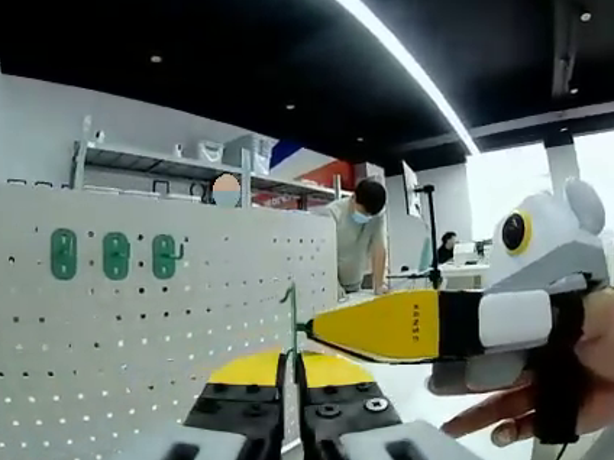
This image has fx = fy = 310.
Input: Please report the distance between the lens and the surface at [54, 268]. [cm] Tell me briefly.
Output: 19 centimeters from the camera.
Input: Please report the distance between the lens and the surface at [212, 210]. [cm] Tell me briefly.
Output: 33 centimeters from the camera.
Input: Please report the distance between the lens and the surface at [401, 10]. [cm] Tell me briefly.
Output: 196 centimeters from the camera.
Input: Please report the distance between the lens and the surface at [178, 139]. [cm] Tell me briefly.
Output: 285 centimeters from the camera.
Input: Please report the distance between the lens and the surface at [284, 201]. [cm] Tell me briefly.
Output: 387 centimeters from the camera.
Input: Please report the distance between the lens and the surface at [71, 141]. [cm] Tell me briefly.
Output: 198 centimeters from the camera.
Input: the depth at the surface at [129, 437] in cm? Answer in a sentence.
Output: The surface at [129, 437] sits about 22 centimeters away.
